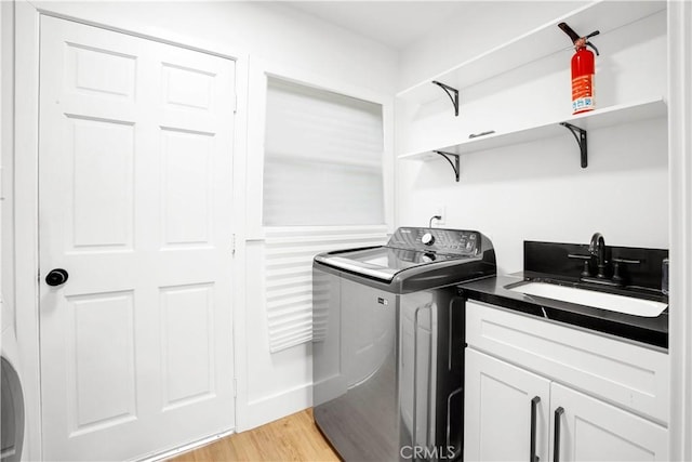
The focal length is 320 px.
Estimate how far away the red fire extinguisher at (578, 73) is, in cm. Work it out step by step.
Opposite edges: (564, 22), (580, 113)
True size ~ 39.1 cm
Size in the image = sqrt((580 - 564)**2 + (113 - 22)**2) = 92 px
Depth = focal length * true size / size in the image = 320 * 39.1 / 92 = 136.0 cm
